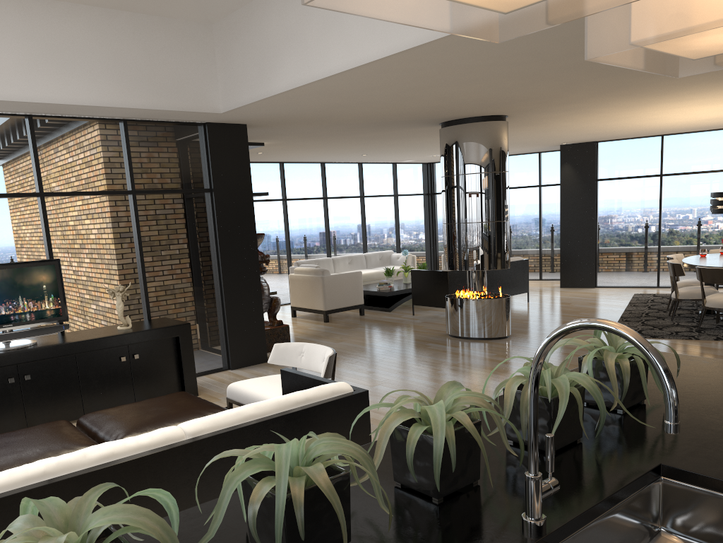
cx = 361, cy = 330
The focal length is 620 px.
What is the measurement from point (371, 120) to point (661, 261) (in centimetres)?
696

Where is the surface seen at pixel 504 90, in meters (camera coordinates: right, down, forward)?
(1.35, -2.27, 5.88)

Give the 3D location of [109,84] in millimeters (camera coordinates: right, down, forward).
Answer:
(-2219, -2167, 5480)

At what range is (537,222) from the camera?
13.6 metres

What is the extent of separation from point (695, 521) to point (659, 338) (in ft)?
21.9

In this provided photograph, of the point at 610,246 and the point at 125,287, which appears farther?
the point at 610,246

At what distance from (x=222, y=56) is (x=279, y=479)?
5859 millimetres

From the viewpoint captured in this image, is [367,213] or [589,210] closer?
[589,210]

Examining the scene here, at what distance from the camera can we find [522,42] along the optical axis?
4.15 meters

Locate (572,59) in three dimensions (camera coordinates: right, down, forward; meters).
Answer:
(1.61, -2.07, 4.76)

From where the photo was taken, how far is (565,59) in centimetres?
472

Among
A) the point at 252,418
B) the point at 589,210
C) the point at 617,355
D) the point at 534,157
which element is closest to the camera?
the point at 617,355

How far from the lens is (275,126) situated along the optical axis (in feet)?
23.8

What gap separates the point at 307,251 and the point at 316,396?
9619 mm

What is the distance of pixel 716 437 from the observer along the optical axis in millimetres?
1592

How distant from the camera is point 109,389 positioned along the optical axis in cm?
571

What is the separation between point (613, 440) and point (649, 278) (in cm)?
1116

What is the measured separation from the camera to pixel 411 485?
1.39 metres

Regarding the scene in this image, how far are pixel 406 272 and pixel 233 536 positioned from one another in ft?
34.7

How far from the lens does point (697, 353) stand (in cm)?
669

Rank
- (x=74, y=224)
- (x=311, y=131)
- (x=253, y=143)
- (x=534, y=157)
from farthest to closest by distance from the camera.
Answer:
(x=534, y=157), (x=253, y=143), (x=311, y=131), (x=74, y=224)

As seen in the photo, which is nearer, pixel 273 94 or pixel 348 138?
pixel 273 94

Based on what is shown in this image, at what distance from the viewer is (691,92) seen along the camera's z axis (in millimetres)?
6673
